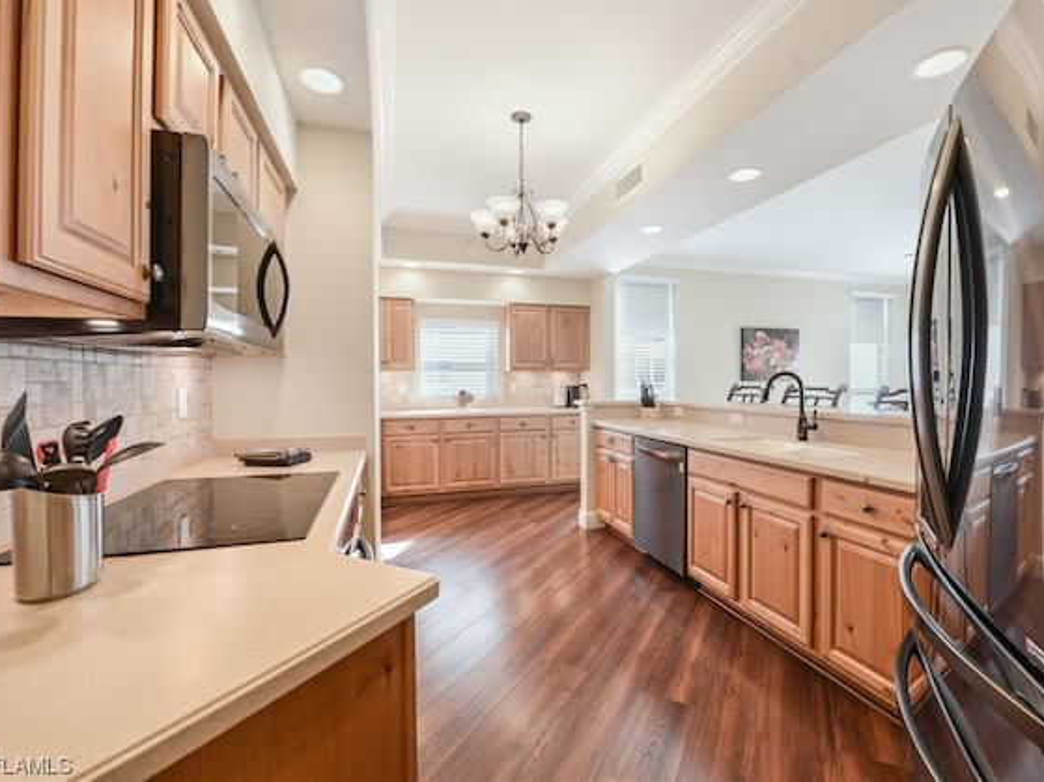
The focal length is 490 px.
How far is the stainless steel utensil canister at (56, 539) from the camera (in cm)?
74.7
